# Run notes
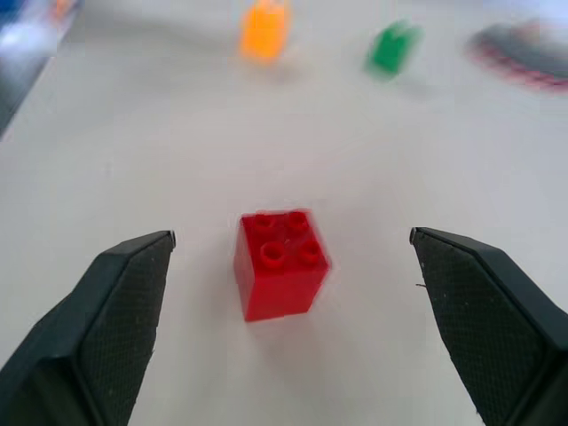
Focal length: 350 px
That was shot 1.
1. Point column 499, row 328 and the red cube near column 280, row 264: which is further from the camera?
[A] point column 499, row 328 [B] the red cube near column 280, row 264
[B]
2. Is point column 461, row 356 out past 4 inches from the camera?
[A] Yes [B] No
[B]
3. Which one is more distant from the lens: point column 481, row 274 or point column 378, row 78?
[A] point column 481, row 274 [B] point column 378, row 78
[B]
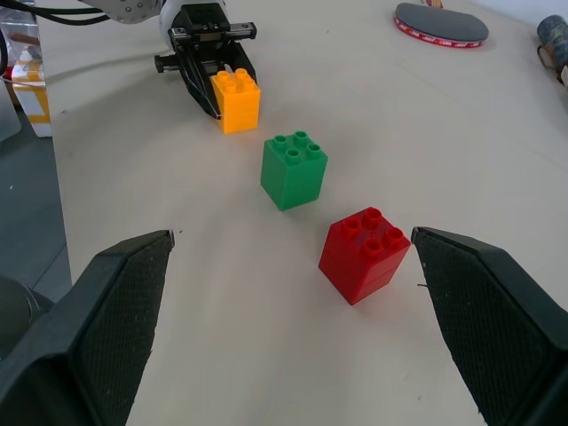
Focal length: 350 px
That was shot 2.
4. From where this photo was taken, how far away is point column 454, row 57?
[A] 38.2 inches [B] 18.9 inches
[B]
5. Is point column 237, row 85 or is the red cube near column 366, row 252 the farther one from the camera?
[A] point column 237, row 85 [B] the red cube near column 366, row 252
[A]
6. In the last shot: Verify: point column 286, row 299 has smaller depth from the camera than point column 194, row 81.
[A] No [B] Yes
[B]
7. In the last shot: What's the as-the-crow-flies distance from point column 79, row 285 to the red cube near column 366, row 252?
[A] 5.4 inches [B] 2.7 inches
[A]
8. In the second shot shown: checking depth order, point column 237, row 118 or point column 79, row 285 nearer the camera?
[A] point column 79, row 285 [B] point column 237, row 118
[A]
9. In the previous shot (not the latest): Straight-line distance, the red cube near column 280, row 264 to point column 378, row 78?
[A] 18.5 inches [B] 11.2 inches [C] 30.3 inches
[B]
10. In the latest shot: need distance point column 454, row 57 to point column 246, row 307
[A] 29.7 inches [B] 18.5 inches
[B]
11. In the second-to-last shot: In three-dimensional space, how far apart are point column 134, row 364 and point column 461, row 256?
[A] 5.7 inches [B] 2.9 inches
[B]
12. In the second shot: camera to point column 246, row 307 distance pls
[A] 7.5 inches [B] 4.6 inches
[A]
